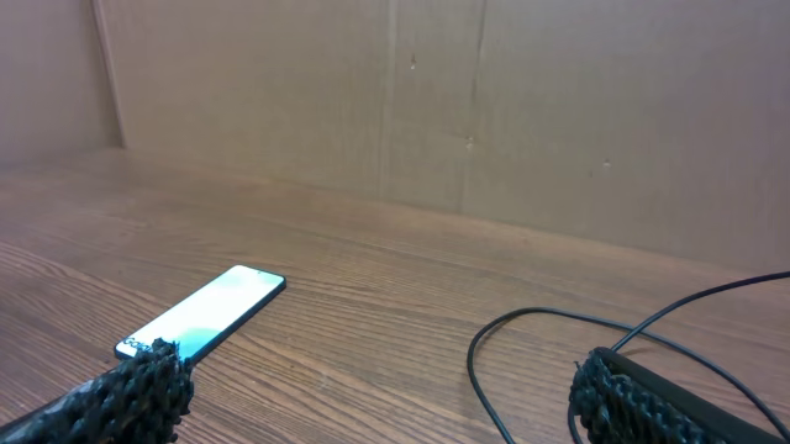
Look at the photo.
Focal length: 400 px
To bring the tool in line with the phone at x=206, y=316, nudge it left.
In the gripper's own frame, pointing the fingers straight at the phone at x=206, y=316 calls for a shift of 18.1 cm to the left and 17.5 cm down.
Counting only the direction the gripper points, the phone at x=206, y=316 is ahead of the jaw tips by 24.0 cm.
